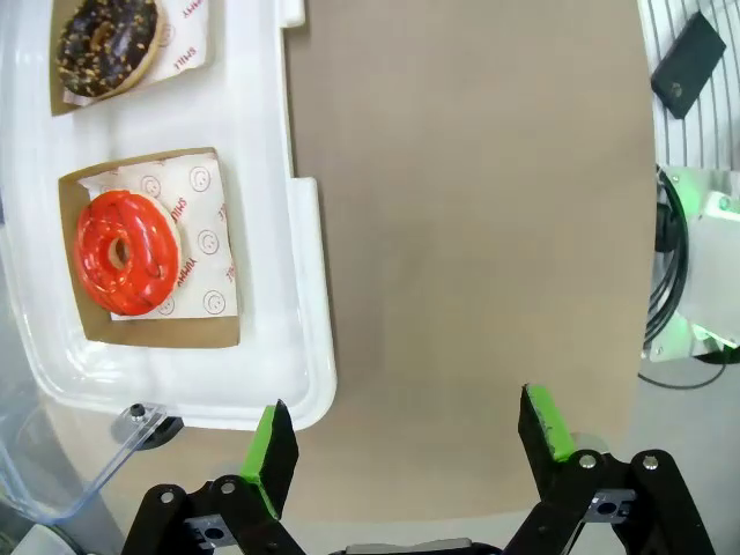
What's the straight distance from the point at (592, 72) over to the point at (128, 429) (cm)? No need to be exact. Number only. 43
What's the distance to the point at (592, 72) from the camera position (cm)? No need to be exact. Number only. 24
is the point at (421, 153) further away than 45 cm from cam no
Can you tell if the point at (497, 322) is more than 15 cm away from the camera? yes
quick q: the point at (128, 429) farther from cam than the point at (113, 480)? no
What's the range from the camera to the point at (599, 239) (cm)? No need to be exact. Number only. 27
I'd like the distance from the camera to the point at (426, 443). Give it in cm. No need to be exact. Number only. 32
